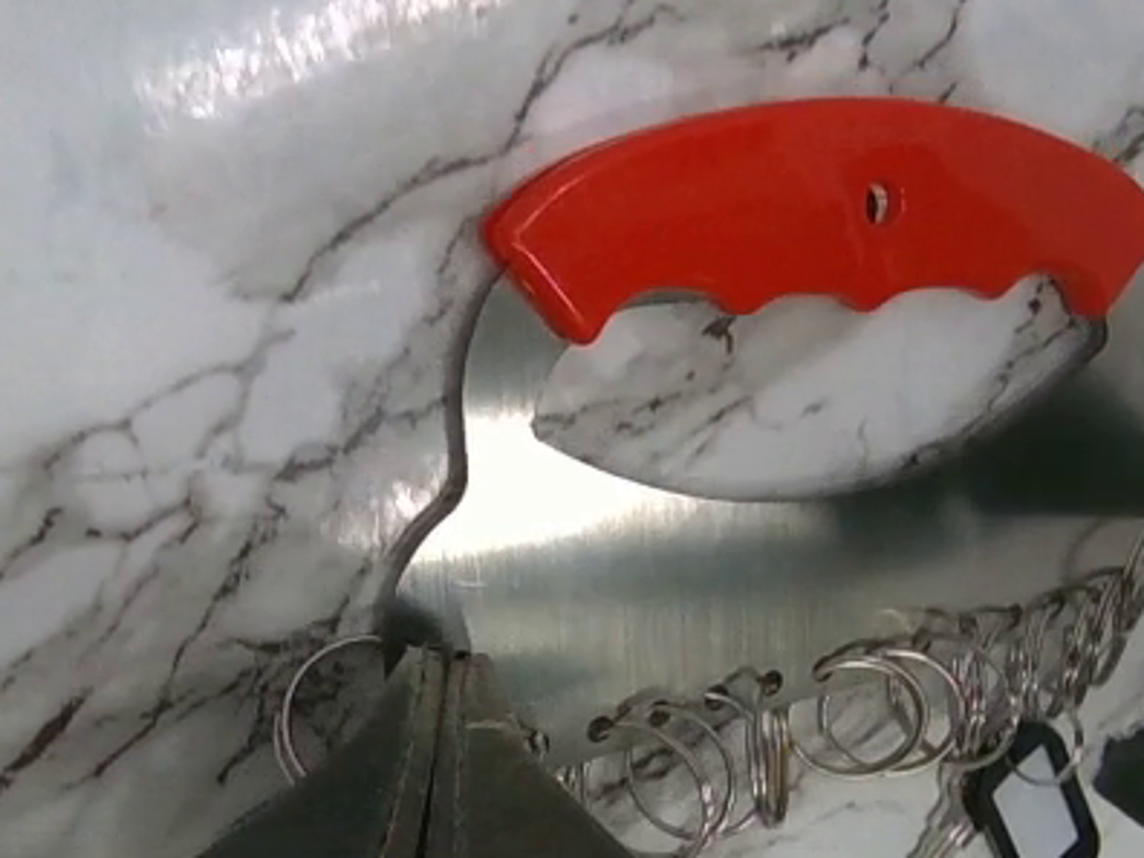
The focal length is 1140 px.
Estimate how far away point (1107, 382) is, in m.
0.20
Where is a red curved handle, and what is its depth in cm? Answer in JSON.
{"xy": [865, 203], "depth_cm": 16.2}
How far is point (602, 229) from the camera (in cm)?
14.5
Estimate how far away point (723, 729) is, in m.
0.18
